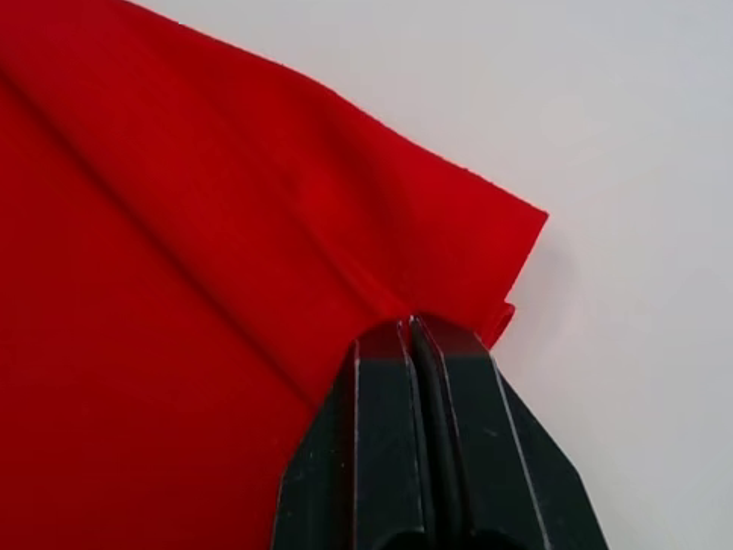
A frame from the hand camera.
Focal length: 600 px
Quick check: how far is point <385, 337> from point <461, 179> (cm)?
About 4.8 cm
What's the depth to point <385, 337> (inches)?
About 3.1 in
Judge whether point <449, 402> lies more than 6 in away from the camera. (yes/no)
No
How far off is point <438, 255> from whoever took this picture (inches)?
About 4.1 in
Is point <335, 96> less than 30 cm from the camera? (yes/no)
Yes
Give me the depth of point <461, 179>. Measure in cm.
About 11.6 cm
